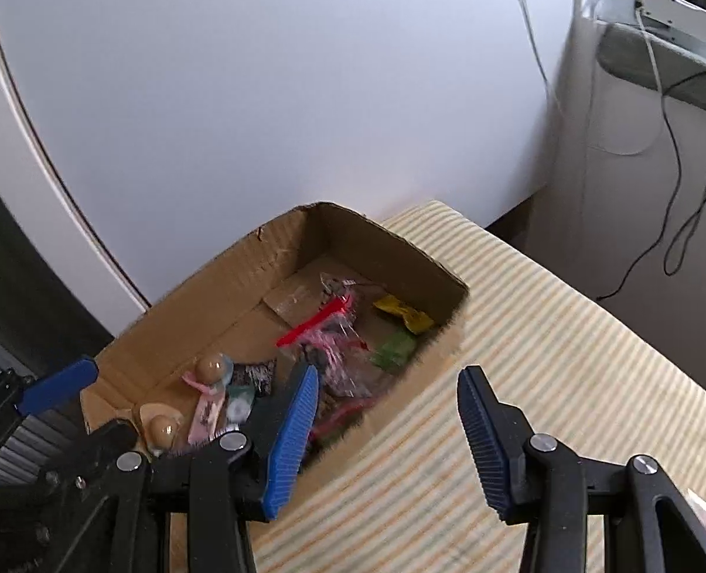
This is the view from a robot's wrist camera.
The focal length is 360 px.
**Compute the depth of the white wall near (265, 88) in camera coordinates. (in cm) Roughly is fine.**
23 cm

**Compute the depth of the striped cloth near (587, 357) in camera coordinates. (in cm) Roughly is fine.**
23 cm

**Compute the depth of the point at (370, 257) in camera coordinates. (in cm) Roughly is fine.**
29 cm

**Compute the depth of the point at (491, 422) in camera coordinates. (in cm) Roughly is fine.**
8 cm

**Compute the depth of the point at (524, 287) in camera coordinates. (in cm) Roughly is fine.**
28 cm

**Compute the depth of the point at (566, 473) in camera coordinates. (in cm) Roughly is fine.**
6 cm

